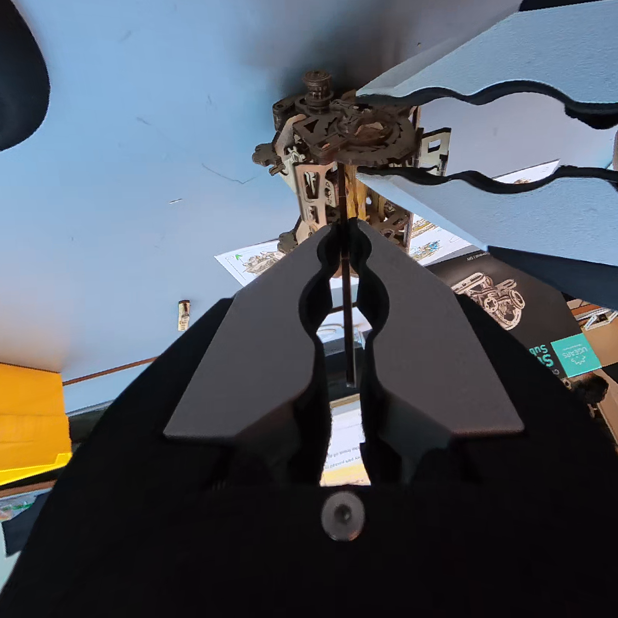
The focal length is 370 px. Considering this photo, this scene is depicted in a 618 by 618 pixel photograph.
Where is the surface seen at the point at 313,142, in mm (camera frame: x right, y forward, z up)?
(3, 144, 69)

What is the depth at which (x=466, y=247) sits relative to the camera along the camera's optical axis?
0.43 meters

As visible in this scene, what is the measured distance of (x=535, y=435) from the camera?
0.06 meters

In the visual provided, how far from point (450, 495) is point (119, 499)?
4.9 centimetres

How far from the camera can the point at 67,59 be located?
14.1 cm

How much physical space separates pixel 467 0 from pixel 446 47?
0.07m

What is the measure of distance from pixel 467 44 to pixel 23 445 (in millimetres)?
495

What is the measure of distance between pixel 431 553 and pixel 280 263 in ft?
0.26

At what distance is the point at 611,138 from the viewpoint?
26.9 cm

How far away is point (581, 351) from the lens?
39.0 centimetres

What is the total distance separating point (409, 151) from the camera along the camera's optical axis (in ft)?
0.46

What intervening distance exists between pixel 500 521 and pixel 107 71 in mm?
191

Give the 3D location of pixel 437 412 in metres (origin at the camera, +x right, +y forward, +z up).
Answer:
(0.024, 0.069, -0.018)

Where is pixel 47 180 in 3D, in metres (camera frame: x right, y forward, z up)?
(-0.132, 0.199, 0.069)

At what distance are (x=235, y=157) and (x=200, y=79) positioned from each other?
0.05 meters

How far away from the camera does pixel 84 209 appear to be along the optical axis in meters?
0.23

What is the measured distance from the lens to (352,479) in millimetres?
507

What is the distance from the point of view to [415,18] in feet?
0.47
